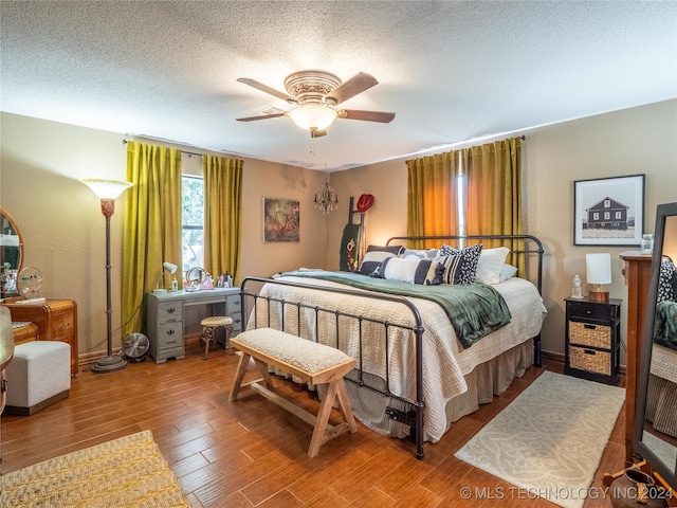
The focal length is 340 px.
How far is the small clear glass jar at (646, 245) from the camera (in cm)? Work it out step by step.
Edges: (647, 233), (647, 255)
Real size ≈ 16.9 cm
Size in the image = 255 - 233 = 22 px
Distance = focal length · real size / size in the image = 340 · 16.9 / 22 = 261.2 cm
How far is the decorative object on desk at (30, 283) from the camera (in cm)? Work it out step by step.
Edges: (30, 266), (30, 299)
Real size ≈ 30.1 cm
Size in the image = 299 - 266 = 33 px
Distance = focal length · real size / size in the image = 340 · 30.1 / 33 = 310.1 cm
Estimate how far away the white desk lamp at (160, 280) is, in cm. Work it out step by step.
Edges: (165, 261), (165, 291)
Real size ≈ 33.9 cm
Size in the image = 291 - 261 = 30 px
Distance = focal length · real size / size in the image = 340 · 33.9 / 30 = 384.2 cm
